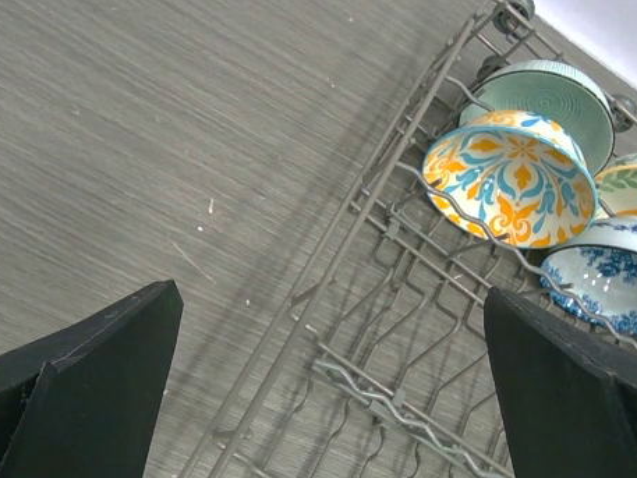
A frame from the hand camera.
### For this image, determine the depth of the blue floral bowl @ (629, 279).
approximately 43.0 cm

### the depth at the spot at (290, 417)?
approximately 33.5 cm

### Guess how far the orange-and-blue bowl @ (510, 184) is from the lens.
approximately 41.7 cm

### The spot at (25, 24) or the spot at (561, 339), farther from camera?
the spot at (25, 24)

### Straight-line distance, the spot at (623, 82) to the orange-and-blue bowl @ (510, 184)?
approximately 28.5 cm

